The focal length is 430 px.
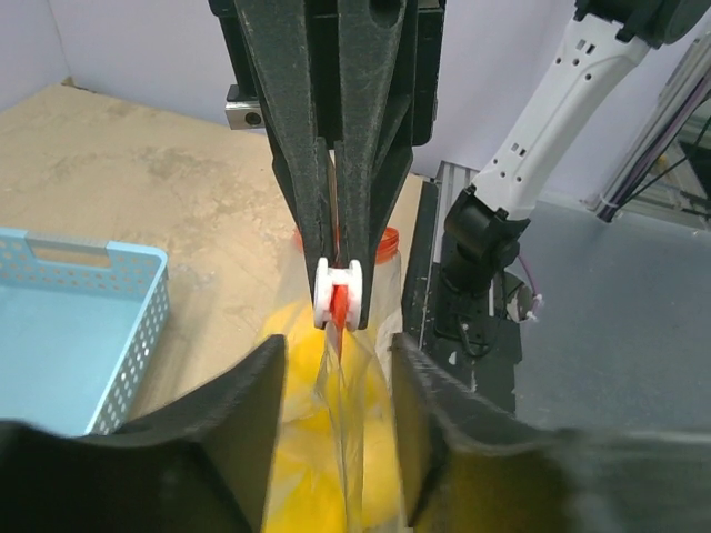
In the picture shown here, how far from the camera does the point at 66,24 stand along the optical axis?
762 mm

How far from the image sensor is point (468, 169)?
80.6cm

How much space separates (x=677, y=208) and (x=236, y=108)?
37.53 inches

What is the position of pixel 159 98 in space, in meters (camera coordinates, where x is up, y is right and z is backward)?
(0.328, -0.384, -0.816)

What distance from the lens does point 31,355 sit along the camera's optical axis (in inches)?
16.93

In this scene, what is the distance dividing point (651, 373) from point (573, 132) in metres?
0.334

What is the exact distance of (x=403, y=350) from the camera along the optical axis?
12.5 cm

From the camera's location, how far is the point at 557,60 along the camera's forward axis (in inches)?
16.09

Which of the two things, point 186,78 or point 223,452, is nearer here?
point 223,452

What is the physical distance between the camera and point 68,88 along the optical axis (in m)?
0.783

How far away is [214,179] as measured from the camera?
2.213 feet

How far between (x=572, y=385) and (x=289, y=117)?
51.7cm

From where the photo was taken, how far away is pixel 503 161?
17.99 inches

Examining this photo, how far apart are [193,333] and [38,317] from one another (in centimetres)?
16.3

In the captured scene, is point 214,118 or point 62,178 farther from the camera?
point 214,118

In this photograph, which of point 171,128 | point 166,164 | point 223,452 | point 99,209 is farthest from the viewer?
point 171,128

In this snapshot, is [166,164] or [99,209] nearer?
[99,209]

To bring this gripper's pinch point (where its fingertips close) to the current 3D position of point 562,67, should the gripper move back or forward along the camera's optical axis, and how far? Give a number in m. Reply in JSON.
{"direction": "forward", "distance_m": 0.251}

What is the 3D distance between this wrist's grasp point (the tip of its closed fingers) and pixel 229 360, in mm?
354

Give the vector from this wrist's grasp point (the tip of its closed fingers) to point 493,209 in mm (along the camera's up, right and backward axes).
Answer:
(92, 153, -325)

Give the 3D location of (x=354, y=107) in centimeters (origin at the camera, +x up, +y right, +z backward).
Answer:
(4.0, -0.2, -10.7)

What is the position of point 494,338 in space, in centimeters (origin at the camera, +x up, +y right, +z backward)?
(-8.4, 16.6, -53.7)

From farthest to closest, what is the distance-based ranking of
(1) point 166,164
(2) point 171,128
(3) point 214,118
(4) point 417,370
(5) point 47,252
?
1. (3) point 214,118
2. (2) point 171,128
3. (1) point 166,164
4. (5) point 47,252
5. (4) point 417,370

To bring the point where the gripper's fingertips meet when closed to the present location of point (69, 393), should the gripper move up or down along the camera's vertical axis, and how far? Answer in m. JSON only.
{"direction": "down", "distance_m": 0.094}

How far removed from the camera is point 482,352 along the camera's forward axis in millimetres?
519

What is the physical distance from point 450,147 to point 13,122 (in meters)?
0.727

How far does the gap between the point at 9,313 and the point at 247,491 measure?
0.511 metres
